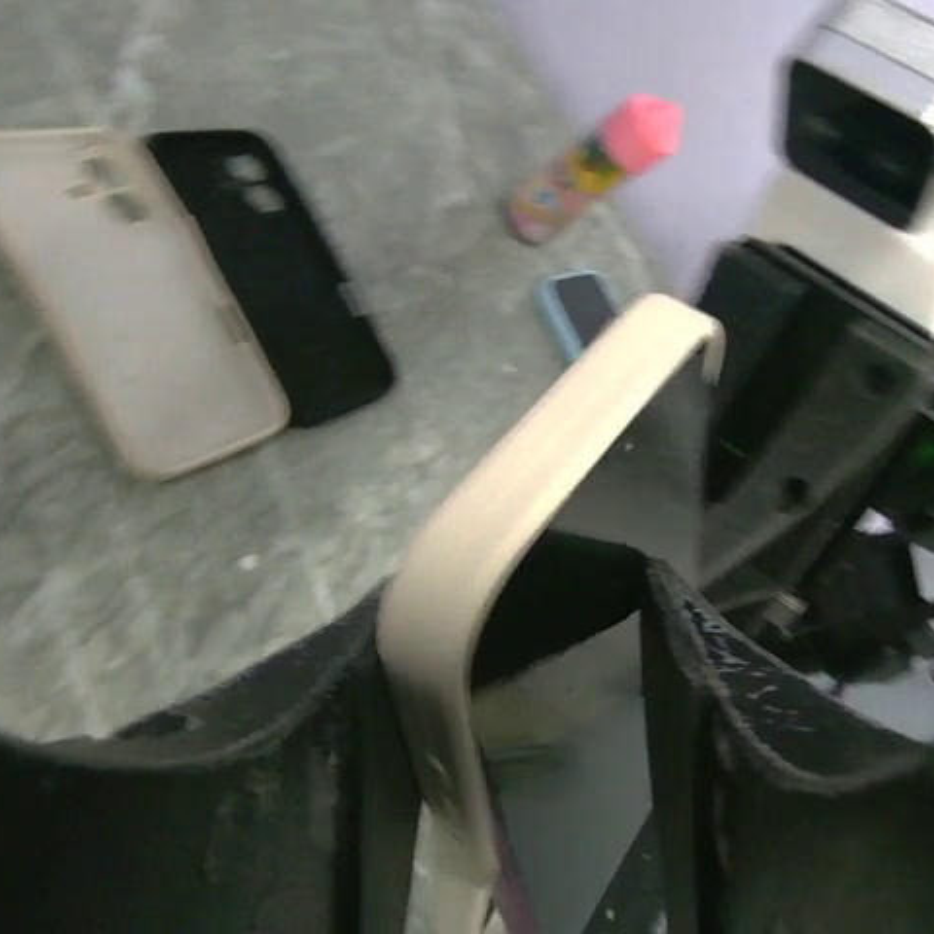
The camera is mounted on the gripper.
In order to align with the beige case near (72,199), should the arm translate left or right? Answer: left
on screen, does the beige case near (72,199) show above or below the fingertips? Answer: above
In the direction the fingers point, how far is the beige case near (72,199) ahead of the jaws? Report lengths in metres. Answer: 0.226
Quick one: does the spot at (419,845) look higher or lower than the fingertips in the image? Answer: lower
